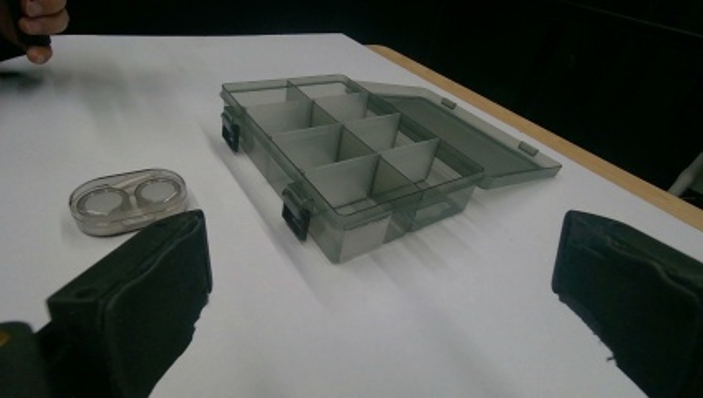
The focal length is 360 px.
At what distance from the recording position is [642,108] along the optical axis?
1262 mm

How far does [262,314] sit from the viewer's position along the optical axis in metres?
0.193

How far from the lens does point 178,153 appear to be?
0.976ft

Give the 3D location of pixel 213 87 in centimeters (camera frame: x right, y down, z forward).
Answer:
(-15.6, -12.7, 40.8)

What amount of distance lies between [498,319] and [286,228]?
0.145 meters

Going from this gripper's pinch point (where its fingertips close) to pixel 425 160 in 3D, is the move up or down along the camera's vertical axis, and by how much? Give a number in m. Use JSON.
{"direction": "up", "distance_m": 0.038}

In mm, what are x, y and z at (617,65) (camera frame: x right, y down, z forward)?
(923, -461, 1236)

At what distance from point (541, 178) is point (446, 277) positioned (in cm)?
18.0

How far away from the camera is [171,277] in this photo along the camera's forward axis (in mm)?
70

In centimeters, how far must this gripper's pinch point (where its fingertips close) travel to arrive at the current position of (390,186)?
14.6

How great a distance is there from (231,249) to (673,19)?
170.9cm

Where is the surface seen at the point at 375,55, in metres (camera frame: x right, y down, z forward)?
(0.041, -0.237, 0.596)

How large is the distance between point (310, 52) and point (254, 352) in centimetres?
49.1

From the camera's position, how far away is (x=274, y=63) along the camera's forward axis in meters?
0.498

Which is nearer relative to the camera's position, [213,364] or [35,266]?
[213,364]

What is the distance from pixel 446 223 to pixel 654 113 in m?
1.430

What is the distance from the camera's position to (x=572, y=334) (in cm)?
21.0

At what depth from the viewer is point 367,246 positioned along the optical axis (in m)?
0.233

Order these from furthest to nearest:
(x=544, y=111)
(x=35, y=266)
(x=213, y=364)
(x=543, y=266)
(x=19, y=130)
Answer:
(x=544, y=111), (x=19, y=130), (x=543, y=266), (x=35, y=266), (x=213, y=364)

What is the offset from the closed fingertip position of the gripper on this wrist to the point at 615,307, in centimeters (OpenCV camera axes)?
(4.3, 1.5, -4.3)

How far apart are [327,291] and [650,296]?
16.6 centimetres

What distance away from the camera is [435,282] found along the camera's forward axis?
227mm

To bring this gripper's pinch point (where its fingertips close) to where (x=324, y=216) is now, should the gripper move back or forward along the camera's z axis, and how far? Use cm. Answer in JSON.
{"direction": "forward", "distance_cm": 9.7}

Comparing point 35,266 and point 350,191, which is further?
point 350,191

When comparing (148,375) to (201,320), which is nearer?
(148,375)

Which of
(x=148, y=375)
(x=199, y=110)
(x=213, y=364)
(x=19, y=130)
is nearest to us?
(x=148, y=375)

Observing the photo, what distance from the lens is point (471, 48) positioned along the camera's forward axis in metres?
1.372
